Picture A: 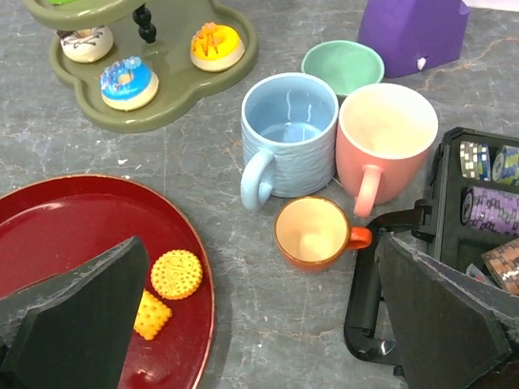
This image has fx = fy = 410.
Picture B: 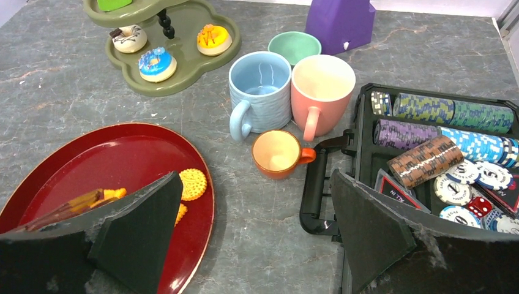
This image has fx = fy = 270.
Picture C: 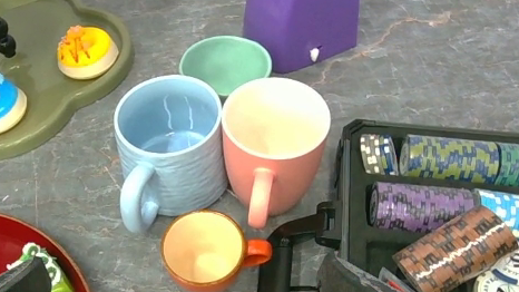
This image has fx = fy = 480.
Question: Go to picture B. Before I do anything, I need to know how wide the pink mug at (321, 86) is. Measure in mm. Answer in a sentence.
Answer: The pink mug at (321, 86) is roughly 76 mm across.

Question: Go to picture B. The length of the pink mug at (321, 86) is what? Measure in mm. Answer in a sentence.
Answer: Based on the photo, the length of the pink mug at (321, 86) is estimated at 111 mm.

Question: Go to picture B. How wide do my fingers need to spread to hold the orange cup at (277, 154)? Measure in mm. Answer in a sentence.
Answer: The true width of the orange cup at (277, 154) is 64 mm.

